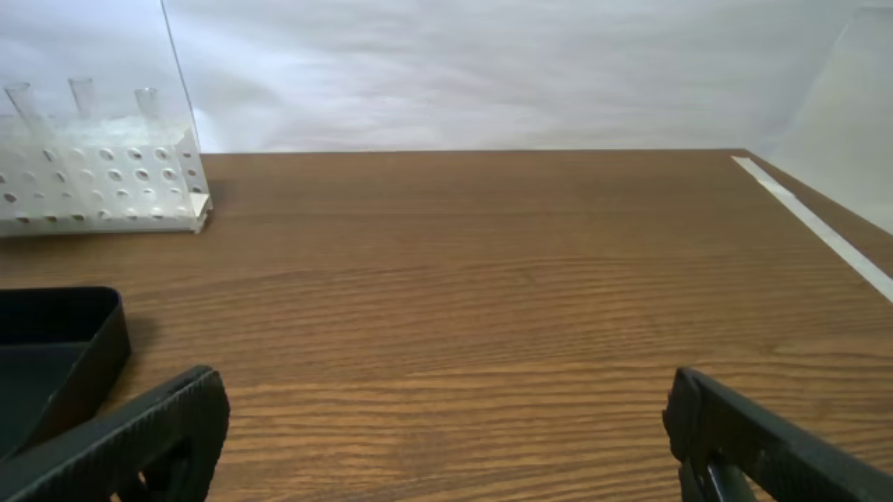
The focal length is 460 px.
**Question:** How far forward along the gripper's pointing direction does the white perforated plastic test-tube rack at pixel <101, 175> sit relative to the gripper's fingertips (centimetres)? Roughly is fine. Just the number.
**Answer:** 28

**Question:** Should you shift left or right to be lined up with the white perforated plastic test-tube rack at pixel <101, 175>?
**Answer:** left

